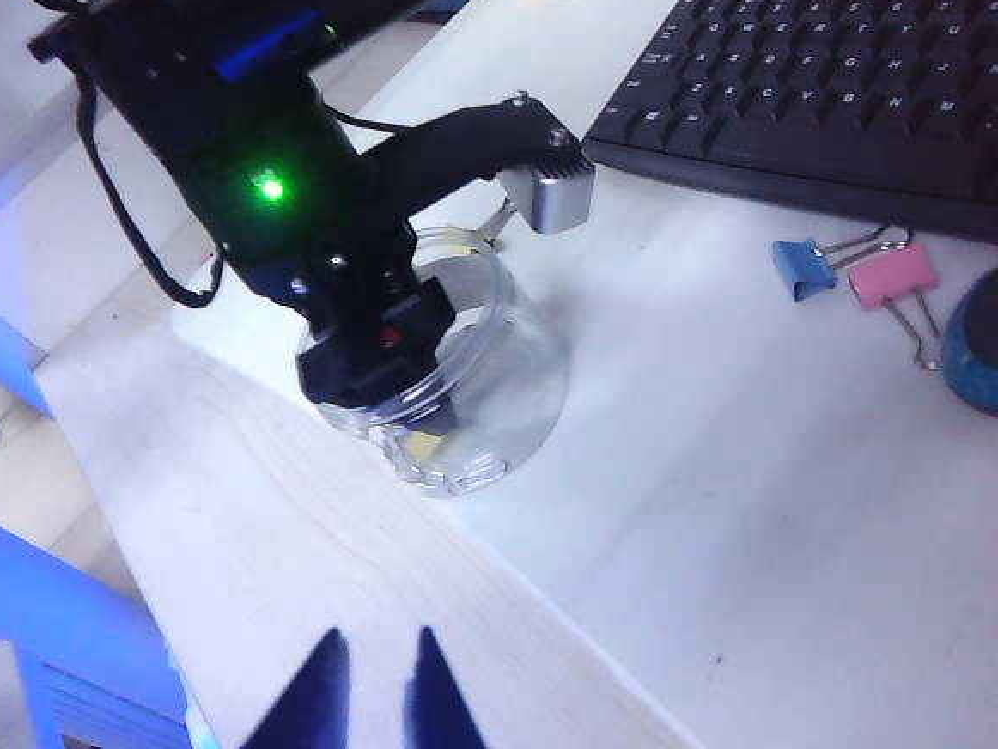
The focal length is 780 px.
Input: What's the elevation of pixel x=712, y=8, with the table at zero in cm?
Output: Roughly 3.1 cm.
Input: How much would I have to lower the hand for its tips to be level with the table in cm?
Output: Roughly 17.6 cm.
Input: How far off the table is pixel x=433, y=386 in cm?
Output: Roughly 5.8 cm.
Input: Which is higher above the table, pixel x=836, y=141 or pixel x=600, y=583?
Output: Pixel x=836, y=141.
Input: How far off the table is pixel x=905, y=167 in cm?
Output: Roughly 2.1 cm.
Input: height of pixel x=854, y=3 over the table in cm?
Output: Roughly 3.2 cm.
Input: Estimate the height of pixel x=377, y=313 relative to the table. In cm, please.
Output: Roughly 10.4 cm.
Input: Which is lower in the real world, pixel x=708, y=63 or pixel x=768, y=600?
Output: Pixel x=768, y=600.
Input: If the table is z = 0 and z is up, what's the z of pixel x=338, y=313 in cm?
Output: Roughly 11.0 cm.
